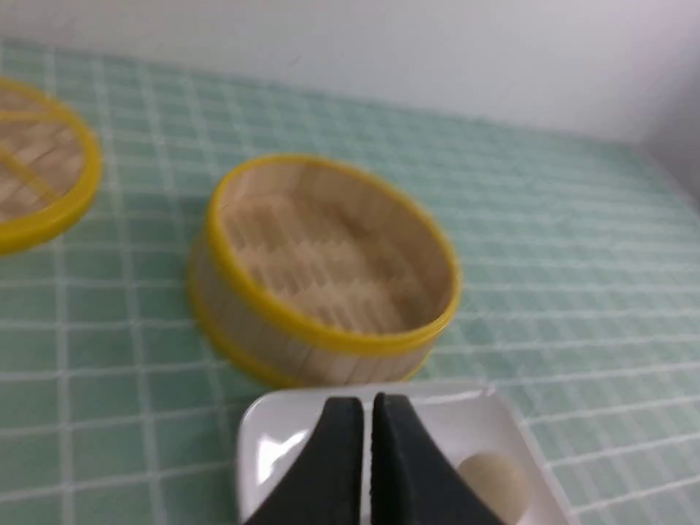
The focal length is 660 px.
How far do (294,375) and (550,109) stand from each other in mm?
772

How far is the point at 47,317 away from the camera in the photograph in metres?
0.44

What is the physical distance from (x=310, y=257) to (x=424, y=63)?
0.46 m

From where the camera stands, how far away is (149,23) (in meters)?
0.74

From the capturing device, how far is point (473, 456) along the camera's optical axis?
45.7 cm

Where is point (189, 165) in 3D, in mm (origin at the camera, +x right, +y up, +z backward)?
(-153, 92, -626)

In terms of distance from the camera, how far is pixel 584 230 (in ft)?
2.89

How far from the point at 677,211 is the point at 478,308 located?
0.59 metres

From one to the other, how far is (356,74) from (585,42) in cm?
35.9

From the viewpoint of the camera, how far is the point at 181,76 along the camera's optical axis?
75.3 cm

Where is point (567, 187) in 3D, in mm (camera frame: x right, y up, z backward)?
(316, 108, -963)

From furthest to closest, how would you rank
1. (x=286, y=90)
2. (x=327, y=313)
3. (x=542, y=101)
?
1. (x=542, y=101)
2. (x=286, y=90)
3. (x=327, y=313)

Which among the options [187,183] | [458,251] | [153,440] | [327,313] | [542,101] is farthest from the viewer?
[542,101]

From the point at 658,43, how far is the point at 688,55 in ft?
0.27

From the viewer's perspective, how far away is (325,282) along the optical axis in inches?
21.07

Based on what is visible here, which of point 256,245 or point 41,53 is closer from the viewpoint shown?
point 256,245

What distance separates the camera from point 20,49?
0.67m

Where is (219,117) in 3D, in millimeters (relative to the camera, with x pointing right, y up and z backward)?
(-142, 158, -719)

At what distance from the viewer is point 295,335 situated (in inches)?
17.15

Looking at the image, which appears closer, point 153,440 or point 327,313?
point 153,440

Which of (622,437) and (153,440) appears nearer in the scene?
(153,440)

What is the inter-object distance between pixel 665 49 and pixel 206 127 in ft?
2.51

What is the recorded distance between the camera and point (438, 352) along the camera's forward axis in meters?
0.58
